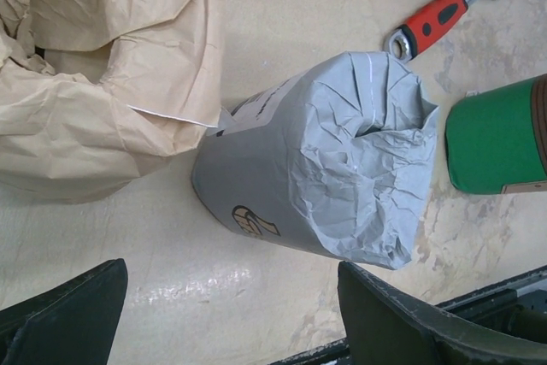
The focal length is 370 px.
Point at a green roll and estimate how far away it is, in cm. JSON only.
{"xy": [494, 161], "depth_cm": 36.9}
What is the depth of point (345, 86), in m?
0.179
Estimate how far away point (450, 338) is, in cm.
7.3
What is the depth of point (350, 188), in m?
0.163
